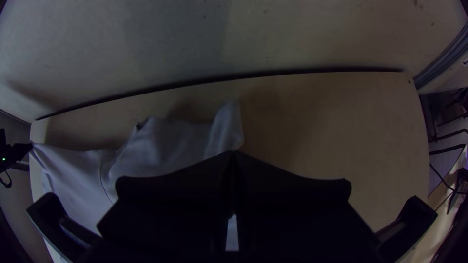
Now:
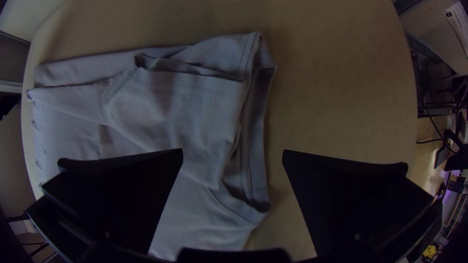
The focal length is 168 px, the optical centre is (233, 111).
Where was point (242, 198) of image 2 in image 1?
out of view
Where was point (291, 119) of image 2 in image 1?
out of view
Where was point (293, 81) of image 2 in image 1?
out of view
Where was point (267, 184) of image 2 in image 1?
out of view
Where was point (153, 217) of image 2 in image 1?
on the gripper
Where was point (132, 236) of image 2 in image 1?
on the gripper
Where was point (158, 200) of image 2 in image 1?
on the gripper
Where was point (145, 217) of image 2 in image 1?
on the gripper
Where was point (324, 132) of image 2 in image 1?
out of view
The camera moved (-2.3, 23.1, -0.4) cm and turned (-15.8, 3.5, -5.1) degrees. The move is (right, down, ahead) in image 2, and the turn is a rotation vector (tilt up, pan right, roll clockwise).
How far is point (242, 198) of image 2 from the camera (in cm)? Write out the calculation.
Match in image 1: out of view, so can't triangulate
Depth ≈ 18.0 cm
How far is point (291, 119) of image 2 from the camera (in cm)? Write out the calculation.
Match in image 1: out of view, so can't triangulate
Depth ≈ 18.3 cm
